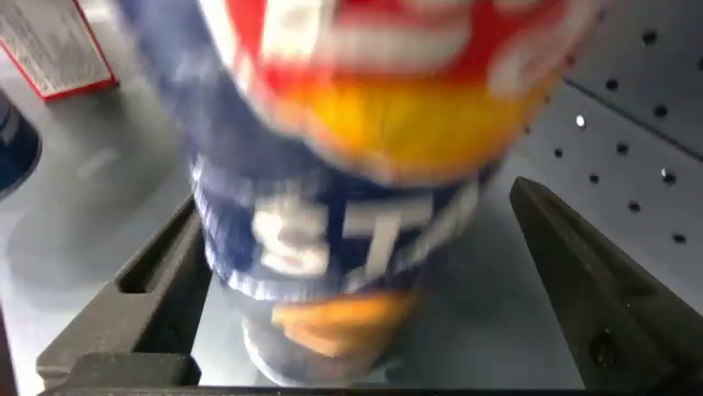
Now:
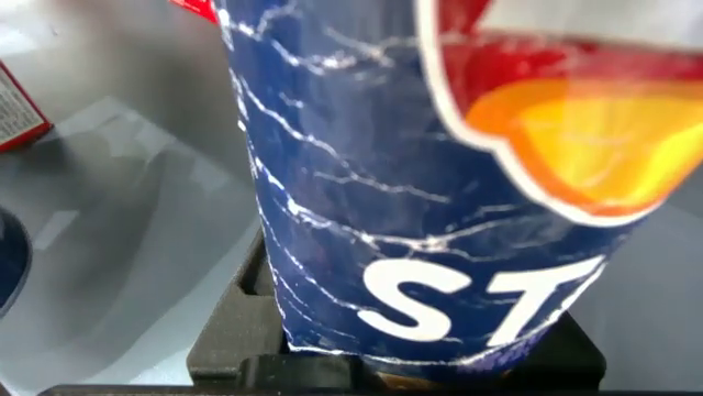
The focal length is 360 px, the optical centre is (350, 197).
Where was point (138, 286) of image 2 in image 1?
[138, 225]
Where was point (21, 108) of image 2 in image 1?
[96, 62]
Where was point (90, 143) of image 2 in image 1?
[144, 101]
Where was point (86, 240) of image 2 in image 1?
[113, 178]
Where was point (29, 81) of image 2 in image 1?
[118, 44]
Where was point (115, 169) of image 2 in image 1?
[155, 126]
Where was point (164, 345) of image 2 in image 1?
hidden
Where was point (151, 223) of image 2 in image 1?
[166, 176]
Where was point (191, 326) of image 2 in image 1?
hidden
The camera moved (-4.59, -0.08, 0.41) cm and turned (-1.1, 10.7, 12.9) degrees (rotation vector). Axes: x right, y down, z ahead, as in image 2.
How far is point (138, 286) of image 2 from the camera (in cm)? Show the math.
Same point in image 1: (138, 225)
Lens distortion: small
Corrected for the turn = (138, 225) rotated by (1.1, -10.7, -12.9) degrees = (50, 283)
Disparity in x = 50 - 138 = -88 px
Pixels from centre = 50 - 350 = -300 px
Depth = (focal length * move right - pixels from centre * move ahead) / disparity = (360 * (-4.59) - (-300) * 0.41) / (-88) = (-1652.4 - (-123)) / (-88) = -1529.4 / (-88) = 17.4 cm
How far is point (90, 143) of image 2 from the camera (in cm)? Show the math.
Same point in image 1: (144, 101)
Lens distortion: small
Corrected for the turn = (144, 101) rotated by (1.1, -10.7, -12.9) degrees = (21, 143)
Disparity in x = 21 - 90 = -69 px
Pixels from centre = 21 - 350 = -329 px
Depth = (focal length * move right - pixels from centre * move ahead) / disparity = (360 * (-4.59) - (-329) * 0.41) / (-69) = (-1652.4 - (-134.89)) / (-69) = -1517.51 / (-69) = 22.0 cm
